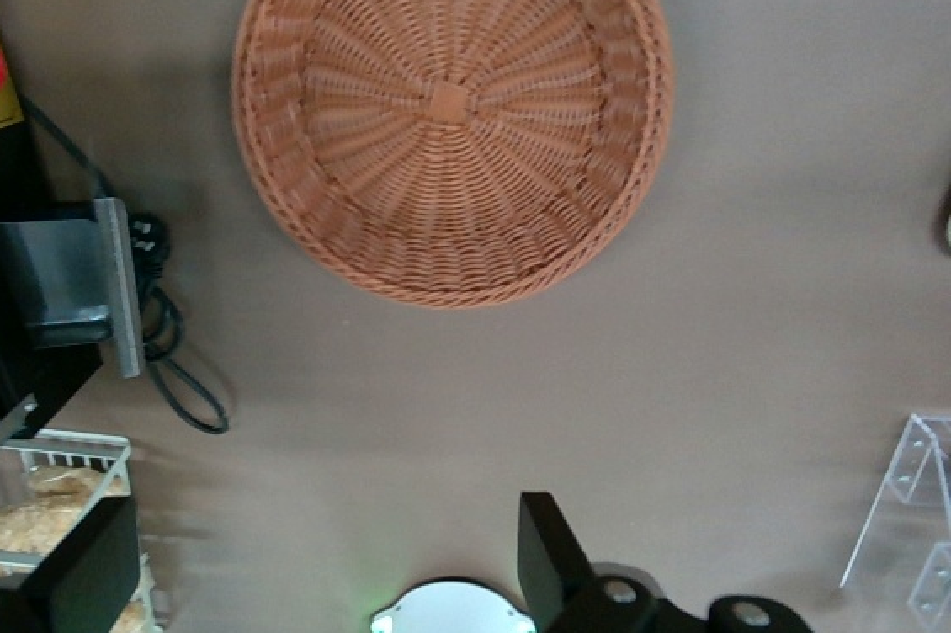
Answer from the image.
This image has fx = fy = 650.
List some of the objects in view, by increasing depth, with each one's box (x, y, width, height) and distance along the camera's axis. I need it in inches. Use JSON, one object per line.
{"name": "clear acrylic stand", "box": [840, 414, 111, 219], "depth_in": 25.0}
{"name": "packaged bread", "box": [27, 465, 101, 33], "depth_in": 25.8}

